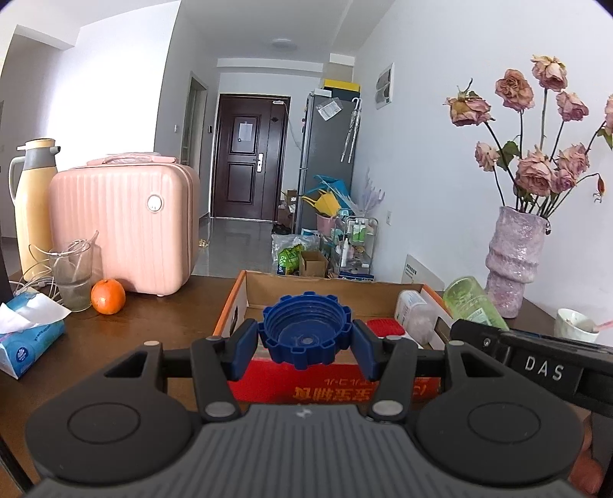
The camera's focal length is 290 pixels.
From this vantage point, how far off is the spot at pixel [353, 118]?
108.1 inches
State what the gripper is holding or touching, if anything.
The gripper is holding a round blue cap with a ridged edge.
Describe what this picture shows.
Black gripper fingers hold a blue ridged object in front of an open box on a brown table, with a pink case, an orange fruit and a vase of dried-looking pink flowers around it and a dark door in the background.
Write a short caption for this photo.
Robot gripper at a cluttered table
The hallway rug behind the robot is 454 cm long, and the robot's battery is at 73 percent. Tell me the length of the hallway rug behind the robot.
The hallway rug behind the robot is 454 cm long.
Find the distance between the pink hard case at [123, 226] and the camera.
16.3 inches
From the camera's point of view, which is nearer: the spot at pixel [343, 444] or the blue ridged cap at [305, 330]?
the spot at pixel [343, 444]
